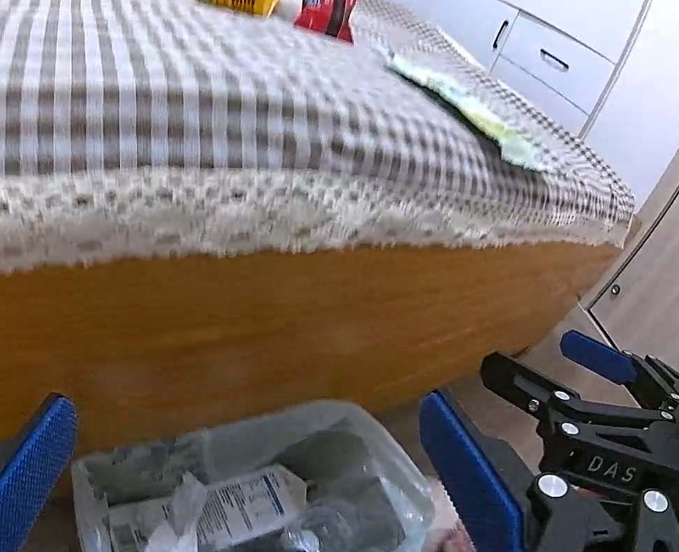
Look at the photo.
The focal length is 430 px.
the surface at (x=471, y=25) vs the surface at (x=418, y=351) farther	the surface at (x=471, y=25)
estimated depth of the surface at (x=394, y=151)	0.21 metres
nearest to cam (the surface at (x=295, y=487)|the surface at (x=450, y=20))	the surface at (x=295, y=487)
